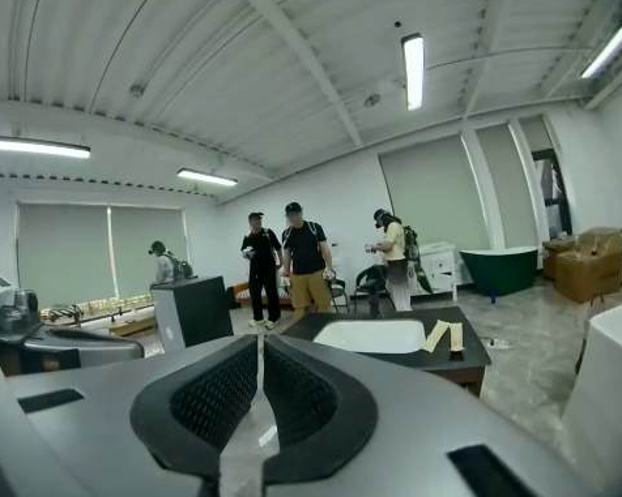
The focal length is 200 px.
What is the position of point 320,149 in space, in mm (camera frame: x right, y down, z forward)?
(236, -1848, 3507)

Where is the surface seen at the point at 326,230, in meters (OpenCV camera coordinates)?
(0.290, -0.345, 3.810)

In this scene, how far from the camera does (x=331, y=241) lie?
3780 millimetres

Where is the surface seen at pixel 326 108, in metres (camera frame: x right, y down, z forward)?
(0.268, -1.812, 2.292)

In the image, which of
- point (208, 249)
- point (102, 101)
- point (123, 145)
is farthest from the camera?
point (208, 249)

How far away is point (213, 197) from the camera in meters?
4.635

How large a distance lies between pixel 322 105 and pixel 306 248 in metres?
1.840

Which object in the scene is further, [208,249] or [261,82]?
[208,249]

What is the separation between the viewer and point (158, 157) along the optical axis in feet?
7.382

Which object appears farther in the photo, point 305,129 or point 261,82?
point 305,129

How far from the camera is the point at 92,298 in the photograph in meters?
2.154

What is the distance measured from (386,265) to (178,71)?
3.354 m

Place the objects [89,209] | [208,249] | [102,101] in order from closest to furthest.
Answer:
[102,101], [89,209], [208,249]

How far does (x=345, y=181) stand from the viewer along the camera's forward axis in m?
3.641

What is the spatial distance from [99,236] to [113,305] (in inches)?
53.23

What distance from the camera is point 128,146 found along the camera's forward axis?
172.8cm

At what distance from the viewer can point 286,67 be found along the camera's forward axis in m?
1.486

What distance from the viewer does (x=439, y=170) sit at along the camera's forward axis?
10.163ft

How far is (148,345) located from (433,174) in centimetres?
522.3

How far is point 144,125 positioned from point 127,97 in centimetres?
49.0

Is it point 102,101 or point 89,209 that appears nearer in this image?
point 102,101

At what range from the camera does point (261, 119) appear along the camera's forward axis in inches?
86.74

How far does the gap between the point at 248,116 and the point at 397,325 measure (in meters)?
2.581
